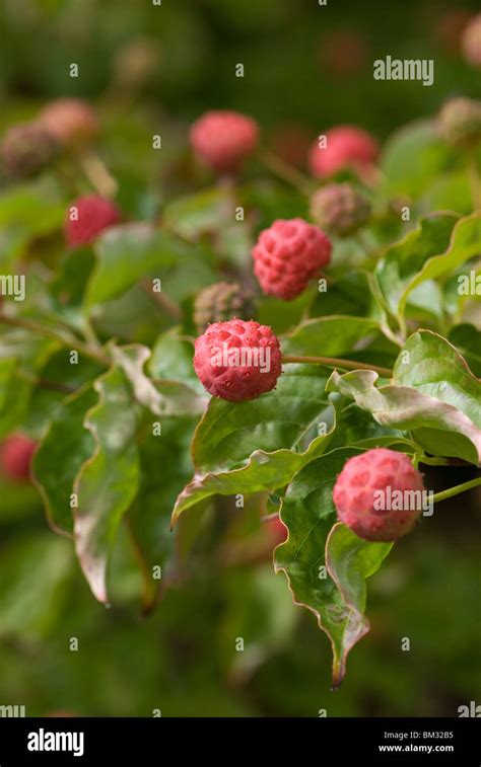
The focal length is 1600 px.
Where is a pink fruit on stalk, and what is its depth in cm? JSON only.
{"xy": [379, 494], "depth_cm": 32.3}
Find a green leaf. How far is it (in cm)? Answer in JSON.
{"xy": [313, 557], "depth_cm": 35.2}
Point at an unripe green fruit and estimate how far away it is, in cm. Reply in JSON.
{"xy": [221, 304], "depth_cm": 41.0}
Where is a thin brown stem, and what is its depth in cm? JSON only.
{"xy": [337, 364], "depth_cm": 36.7}
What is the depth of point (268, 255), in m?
0.40
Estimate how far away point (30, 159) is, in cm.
53.1
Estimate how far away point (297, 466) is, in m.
0.35
